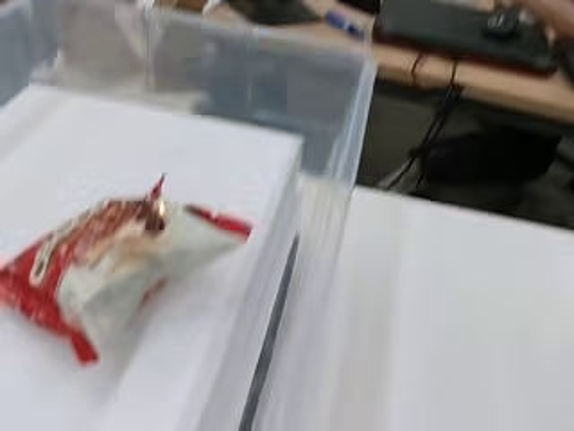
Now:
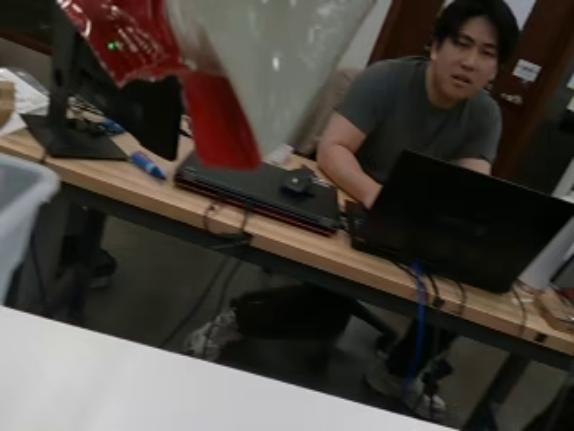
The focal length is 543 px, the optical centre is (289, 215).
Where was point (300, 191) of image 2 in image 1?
[507, 33]
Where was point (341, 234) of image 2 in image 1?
[559, 75]
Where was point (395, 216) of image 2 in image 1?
out of view
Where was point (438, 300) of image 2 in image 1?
out of view
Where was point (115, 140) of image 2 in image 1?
[308, 1]
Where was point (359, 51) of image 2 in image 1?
out of view
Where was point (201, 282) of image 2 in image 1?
[377, 136]
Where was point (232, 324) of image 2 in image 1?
[415, 173]
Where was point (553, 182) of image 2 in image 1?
out of view
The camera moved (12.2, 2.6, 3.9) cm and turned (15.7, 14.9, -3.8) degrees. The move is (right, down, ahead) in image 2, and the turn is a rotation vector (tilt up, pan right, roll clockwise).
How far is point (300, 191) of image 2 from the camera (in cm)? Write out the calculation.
In image 1: (507, 33)
Lens distortion: small
With the camera's turn undone = (507, 33) rotated by (-15.7, -14.9, 3.8) degrees = (354, 204)
Shift in x = 354 - 300 = 54 px
Pixels from centre = 354 - 289 = 65 px
Depth = (focal length * move right - pixels from centre * move ahead) / shift = (543 * 12.2 - 65 * 3.9) / 54 = (6624.6 - 253.5) / 54 = 6371.1 / 54 = 118.0 cm
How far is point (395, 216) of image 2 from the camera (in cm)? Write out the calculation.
In image 1: out of view, so can't triangulate
Estimated depth: about 107.2 cm
